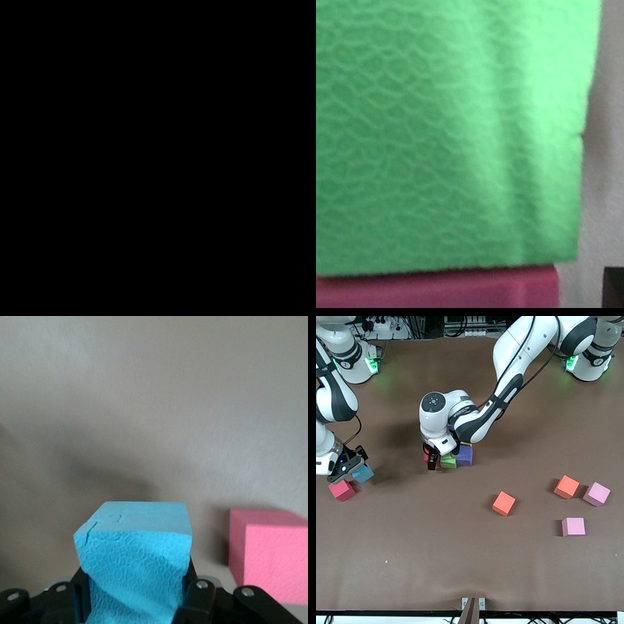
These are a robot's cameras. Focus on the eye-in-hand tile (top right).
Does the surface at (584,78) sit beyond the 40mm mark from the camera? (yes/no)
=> yes
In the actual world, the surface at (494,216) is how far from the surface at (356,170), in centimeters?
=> about 2.8cm
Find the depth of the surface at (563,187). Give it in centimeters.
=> about 9.8cm
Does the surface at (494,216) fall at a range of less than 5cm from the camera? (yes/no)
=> no
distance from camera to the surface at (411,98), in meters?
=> about 0.090m
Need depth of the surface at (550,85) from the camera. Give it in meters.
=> about 0.090m
